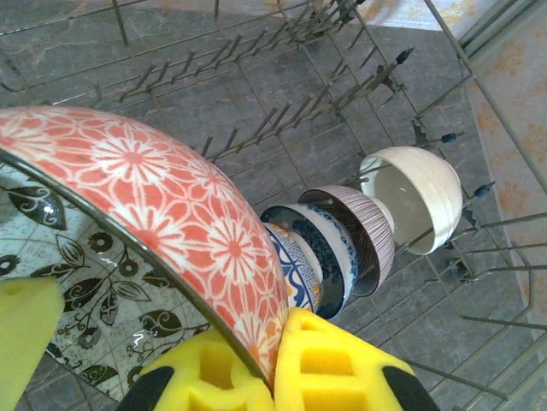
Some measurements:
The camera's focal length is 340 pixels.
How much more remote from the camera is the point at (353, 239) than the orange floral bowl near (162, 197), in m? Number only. 0.221
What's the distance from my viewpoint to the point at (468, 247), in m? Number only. 0.452
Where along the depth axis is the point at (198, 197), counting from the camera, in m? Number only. 0.069
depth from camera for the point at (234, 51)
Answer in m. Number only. 0.446
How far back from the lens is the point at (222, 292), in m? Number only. 0.061
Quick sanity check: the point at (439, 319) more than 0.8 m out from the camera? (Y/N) N
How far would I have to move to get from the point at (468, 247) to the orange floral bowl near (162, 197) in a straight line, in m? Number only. 0.485
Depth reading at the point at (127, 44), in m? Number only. 0.411
